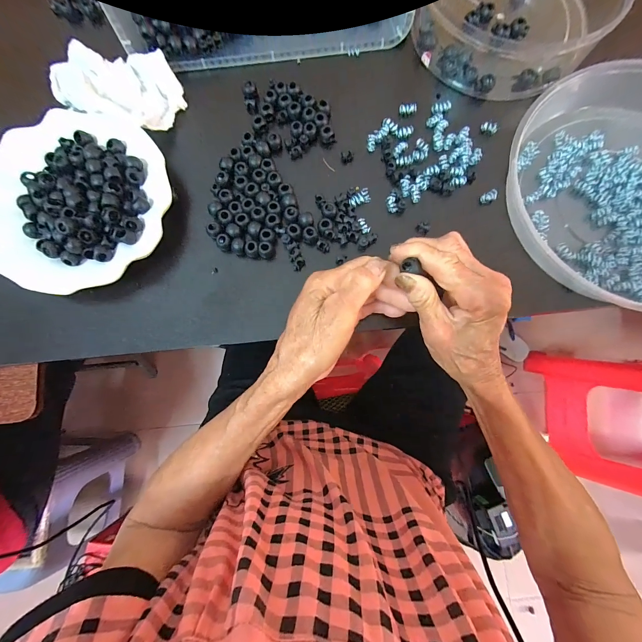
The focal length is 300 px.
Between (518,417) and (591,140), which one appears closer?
(518,417)

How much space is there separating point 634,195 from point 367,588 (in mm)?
410

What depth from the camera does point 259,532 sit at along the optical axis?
0.21m

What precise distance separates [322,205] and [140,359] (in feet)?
2.99

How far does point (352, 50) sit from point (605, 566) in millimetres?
538

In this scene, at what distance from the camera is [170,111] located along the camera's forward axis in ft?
1.02

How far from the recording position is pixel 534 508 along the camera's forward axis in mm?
257

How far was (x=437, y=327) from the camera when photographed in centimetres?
22.5

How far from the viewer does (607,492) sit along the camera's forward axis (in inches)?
39.96

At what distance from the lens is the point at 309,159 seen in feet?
1.05

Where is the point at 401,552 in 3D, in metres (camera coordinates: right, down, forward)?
(0.064, 0.184, 0.236)

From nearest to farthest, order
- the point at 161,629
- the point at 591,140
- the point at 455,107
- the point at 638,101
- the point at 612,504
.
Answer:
the point at 161,629 → the point at 591,140 → the point at 455,107 → the point at 638,101 → the point at 612,504

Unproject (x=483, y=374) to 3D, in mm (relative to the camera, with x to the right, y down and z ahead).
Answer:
(130, 43, 238)

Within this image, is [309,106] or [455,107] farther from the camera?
[455,107]

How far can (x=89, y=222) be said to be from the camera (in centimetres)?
26.8

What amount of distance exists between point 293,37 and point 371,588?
490 millimetres

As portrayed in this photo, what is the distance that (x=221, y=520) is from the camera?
25.3 cm

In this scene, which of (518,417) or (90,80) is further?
(90,80)

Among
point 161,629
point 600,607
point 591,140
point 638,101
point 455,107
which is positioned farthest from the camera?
point 638,101

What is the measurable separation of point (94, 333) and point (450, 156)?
0.59m

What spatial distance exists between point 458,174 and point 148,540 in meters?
0.42

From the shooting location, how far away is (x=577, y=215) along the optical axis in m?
0.29

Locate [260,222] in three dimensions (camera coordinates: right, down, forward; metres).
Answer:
(-0.059, -0.096, 0.289)
